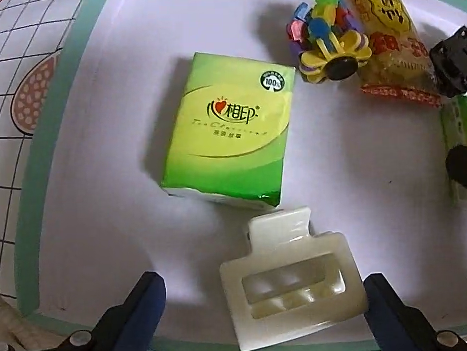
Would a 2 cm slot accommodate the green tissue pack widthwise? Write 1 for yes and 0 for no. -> 0
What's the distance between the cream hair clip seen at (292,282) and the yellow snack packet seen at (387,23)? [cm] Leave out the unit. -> 14.5
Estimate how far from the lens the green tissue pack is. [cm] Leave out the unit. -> 12.0
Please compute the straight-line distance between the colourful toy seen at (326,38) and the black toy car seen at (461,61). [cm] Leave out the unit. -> 10.0
